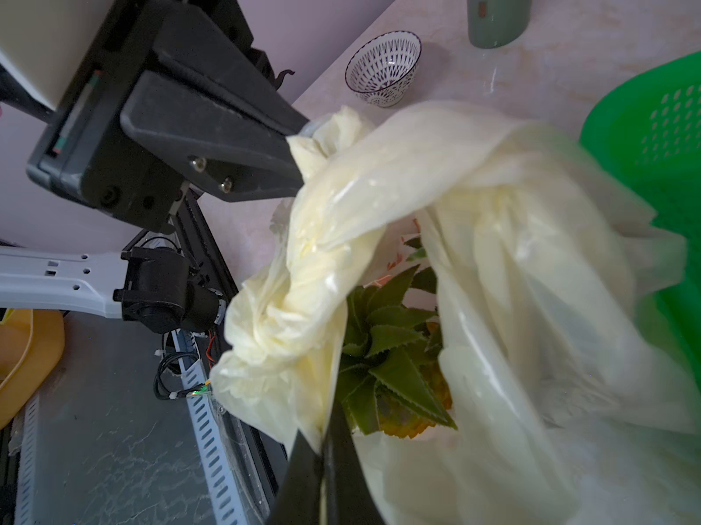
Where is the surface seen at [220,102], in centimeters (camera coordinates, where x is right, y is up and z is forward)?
(-4.6, 5.3, 9.8)

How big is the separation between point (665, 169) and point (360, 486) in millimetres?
398

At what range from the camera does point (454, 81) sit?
0.452 m

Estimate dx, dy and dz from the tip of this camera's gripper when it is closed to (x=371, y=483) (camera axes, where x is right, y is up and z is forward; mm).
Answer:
(16, -23, 9)

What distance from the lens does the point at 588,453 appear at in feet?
0.860

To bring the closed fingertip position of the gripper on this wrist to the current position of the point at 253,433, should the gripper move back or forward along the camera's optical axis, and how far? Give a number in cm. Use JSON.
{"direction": "forward", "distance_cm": 26.2}

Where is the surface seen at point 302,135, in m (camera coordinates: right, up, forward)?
(-0.017, 0.040, 0.096)

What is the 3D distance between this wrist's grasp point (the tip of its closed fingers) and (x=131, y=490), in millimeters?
483

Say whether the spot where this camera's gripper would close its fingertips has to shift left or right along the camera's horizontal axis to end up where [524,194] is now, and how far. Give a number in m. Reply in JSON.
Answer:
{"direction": "right", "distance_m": 0.045}

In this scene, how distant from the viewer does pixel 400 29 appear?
54.0 centimetres

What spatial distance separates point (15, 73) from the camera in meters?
0.072

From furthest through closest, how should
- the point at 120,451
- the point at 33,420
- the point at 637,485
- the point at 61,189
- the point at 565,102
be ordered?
the point at 33,420 > the point at 120,451 > the point at 565,102 > the point at 637,485 > the point at 61,189

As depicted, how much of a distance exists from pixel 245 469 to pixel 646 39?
668mm

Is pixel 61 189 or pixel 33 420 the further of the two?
pixel 33 420

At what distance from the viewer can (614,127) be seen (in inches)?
10.22

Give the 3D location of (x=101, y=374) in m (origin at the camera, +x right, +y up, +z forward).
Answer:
(-0.447, -0.188, 0.488)

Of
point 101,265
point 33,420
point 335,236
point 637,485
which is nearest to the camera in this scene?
point 335,236

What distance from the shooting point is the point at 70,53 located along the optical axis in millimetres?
83

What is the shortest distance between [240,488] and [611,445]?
1.182ft

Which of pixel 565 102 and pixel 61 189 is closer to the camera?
pixel 61 189

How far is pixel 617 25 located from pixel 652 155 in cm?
21.7

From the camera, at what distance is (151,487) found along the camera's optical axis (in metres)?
0.379

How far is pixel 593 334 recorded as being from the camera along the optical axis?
7.4 cm

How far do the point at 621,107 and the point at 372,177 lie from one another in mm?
308

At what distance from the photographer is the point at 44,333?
1.679 feet

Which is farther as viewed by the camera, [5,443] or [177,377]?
[5,443]

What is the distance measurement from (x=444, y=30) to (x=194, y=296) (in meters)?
0.559
